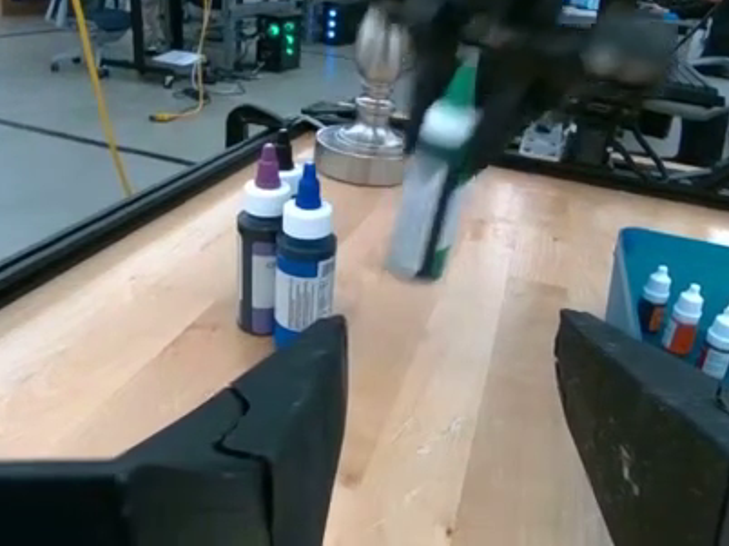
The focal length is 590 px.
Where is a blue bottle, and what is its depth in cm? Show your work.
Location: (305, 245)
Edge pixels: (278, 255), (334, 256)
Apparent span = sqrt((334 - 278)^2 + (256 - 255)^2) = 56 px
Real span: about 3.1 cm
Depth = focal length * real span / apparent span = 590 * 3.1 / 56 = 32.7 cm
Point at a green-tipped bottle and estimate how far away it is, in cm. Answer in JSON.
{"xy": [434, 175], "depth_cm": 29.2}
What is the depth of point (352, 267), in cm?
46.0
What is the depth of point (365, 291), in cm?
42.9
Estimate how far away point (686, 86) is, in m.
0.90
